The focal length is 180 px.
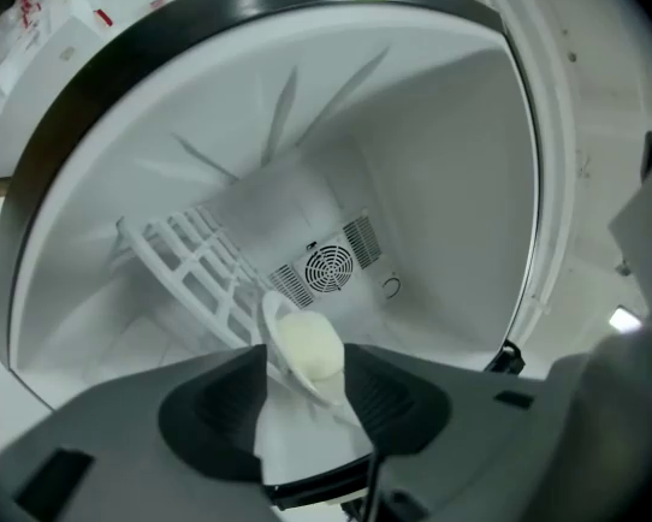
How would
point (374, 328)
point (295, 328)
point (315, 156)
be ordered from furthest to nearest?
1. point (374, 328)
2. point (315, 156)
3. point (295, 328)

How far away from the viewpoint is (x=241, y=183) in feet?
0.66

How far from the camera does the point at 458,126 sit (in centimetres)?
11.0

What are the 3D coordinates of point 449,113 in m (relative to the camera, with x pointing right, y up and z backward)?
(0.102, 0.117, -0.107)

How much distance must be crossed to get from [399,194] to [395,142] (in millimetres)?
73

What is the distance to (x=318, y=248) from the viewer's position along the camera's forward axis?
0.867 feet

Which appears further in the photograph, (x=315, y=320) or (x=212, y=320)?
(x=315, y=320)

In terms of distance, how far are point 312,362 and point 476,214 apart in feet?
0.69

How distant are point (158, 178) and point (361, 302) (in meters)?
0.34

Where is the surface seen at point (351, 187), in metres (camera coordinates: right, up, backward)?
(0.039, 0.108, -0.254)

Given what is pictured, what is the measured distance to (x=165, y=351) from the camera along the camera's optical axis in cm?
17.3

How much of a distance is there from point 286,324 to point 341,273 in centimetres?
15.4

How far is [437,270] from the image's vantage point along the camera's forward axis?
0.26m

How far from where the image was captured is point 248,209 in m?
0.22

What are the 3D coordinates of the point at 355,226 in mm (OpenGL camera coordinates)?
(46, 53, -280)

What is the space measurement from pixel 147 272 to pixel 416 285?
0.46 metres

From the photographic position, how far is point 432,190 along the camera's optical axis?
0.18 metres

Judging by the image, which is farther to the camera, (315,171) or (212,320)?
(315,171)

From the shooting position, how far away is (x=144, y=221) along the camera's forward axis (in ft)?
0.21

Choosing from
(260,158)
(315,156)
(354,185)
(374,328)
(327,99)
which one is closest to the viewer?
(327,99)

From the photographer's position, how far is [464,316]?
246 millimetres

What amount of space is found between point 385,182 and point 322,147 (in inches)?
3.95

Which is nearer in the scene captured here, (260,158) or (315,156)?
(260,158)
